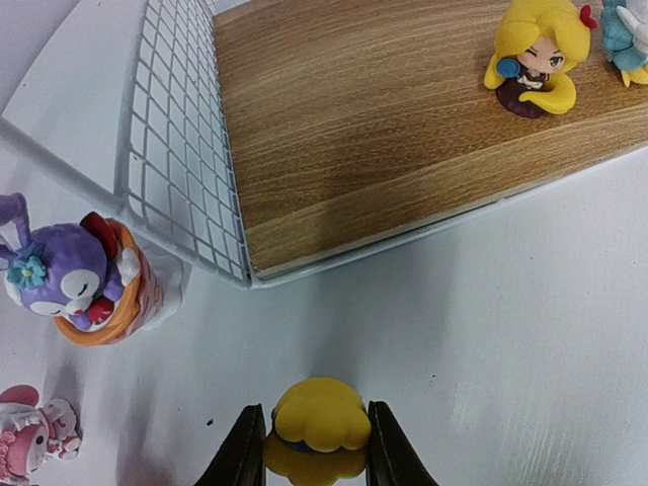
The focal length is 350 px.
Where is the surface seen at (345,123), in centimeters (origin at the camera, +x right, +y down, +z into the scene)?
(1.3, -5.2, 14.5)

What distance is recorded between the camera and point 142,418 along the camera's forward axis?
0.14 meters

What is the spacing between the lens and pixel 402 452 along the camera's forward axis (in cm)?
6.7

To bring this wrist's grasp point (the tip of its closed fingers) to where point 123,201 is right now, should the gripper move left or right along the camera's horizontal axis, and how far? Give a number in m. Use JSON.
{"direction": "left", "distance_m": 0.042}

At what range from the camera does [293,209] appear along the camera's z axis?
0.14 m

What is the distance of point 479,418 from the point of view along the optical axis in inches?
4.29

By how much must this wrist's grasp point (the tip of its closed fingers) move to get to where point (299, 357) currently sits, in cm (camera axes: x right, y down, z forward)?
(-0.6, -0.7, 3.8)

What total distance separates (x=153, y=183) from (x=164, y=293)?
67 mm

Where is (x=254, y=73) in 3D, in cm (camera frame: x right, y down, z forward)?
(-3.3, -9.1, 16.9)

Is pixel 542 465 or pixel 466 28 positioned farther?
pixel 466 28

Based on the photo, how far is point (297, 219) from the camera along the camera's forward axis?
0.14m

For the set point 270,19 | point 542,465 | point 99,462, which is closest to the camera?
point 542,465

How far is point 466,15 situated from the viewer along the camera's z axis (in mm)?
153

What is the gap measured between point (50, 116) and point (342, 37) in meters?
0.27

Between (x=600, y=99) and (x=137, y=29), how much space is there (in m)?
0.20

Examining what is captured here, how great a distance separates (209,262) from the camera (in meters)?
0.10

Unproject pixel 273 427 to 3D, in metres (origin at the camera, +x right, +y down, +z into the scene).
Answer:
(-0.011, 0.049, 0.083)

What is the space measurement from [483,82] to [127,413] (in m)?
0.23

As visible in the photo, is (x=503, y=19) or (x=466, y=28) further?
(x=466, y=28)

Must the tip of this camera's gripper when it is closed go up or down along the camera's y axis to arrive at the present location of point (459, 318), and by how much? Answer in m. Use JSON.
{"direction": "up", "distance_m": 0.024}

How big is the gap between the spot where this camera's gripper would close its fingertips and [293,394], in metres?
0.01

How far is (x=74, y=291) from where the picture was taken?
9.3 cm

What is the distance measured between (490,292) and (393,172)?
6.1 centimetres

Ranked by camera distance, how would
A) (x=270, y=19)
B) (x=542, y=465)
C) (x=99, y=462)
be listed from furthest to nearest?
1. (x=270, y=19)
2. (x=99, y=462)
3. (x=542, y=465)

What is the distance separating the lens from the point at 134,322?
0.12 meters

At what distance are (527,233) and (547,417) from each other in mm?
75
